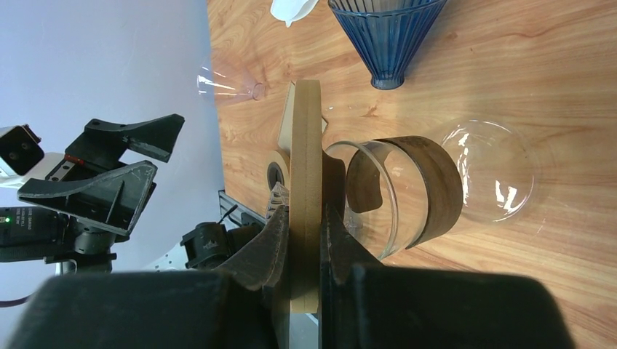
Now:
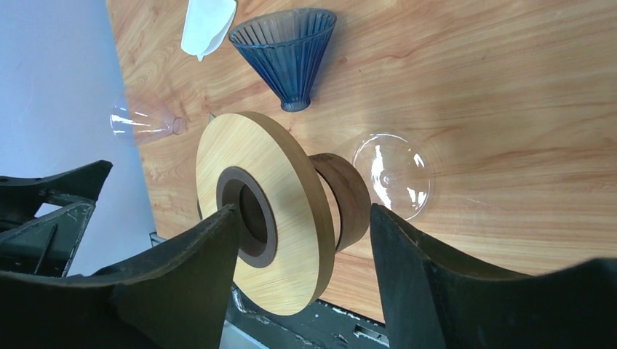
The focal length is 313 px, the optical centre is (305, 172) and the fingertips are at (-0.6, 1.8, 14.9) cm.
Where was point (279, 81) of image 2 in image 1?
[374, 54]
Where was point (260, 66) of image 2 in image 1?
[356, 35]
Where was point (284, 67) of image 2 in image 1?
[382, 39]
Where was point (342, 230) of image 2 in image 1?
[427, 225]
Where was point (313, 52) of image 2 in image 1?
[420, 24]
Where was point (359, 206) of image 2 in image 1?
[450, 203]
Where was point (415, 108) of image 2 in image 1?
[537, 100]
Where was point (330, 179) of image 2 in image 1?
[424, 168]
